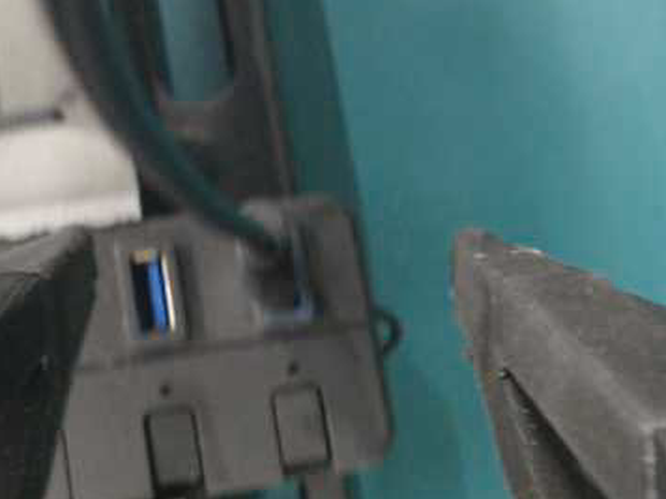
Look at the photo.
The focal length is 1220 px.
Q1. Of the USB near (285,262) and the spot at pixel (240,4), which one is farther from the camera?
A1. The spot at pixel (240,4)

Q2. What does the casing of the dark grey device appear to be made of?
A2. Plastic

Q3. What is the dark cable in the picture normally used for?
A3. Carrying data or power

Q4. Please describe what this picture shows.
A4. A blurry close-up shows a dark grey device with USB ports and buttons, one port having a cable plugged in, on a teal surface between two dark gripper fingers.

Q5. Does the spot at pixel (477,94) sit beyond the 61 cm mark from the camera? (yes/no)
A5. No

